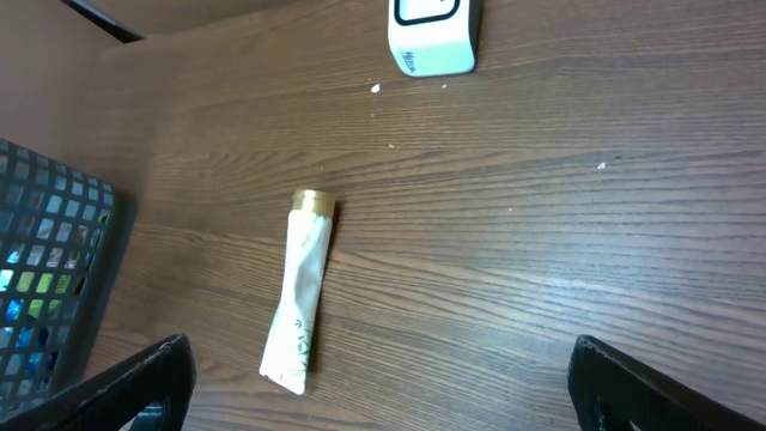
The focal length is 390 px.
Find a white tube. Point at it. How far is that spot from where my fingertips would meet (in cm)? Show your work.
Where the fingertips would meet: at (378, 356), depth: about 9.5 cm
White tube: at (309, 222), depth: about 42.1 cm
Forward = object depth - fingertip depth = 42.1 - 9.5 = 32.6 cm
Right of the fingertips: about -7.6 cm
Down from the fingertips: about -2.6 cm
Distance = sqrt(forward^2 + right^2 + down^2) = sqrt(32.6^2 + (-7.6)^2 + (-2.6)^2) = 33.6 cm
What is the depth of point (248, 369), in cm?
45.9
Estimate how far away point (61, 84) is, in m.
0.851
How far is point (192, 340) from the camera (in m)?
0.512
